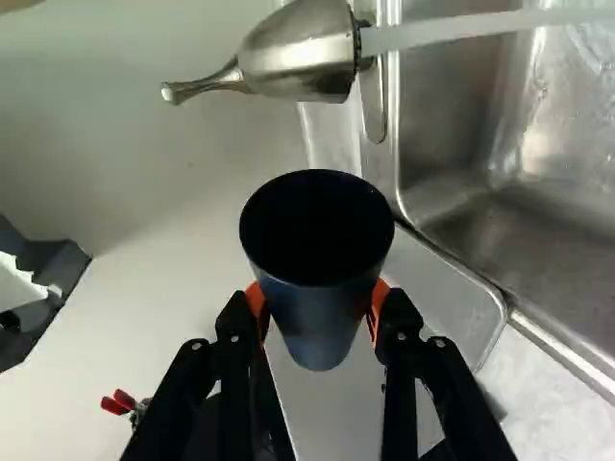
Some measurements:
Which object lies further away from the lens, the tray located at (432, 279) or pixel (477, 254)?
The tray located at (432, 279) is more distant.
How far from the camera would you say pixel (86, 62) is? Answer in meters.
Maybe 0.284 meters.
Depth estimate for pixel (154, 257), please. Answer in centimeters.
Around 44.0 centimeters.
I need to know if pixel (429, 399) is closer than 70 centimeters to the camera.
yep
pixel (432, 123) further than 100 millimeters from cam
yep
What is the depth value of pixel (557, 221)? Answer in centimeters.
Somewhere near 32.7 centimeters.
